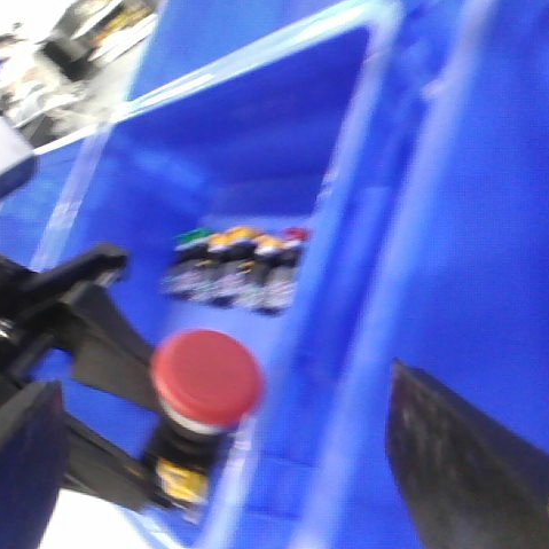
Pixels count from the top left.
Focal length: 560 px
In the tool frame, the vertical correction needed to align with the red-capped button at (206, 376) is 3.6cm down.
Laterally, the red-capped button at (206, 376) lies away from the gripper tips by 0.5cm left.
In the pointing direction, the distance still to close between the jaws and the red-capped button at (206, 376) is 7.2cm.
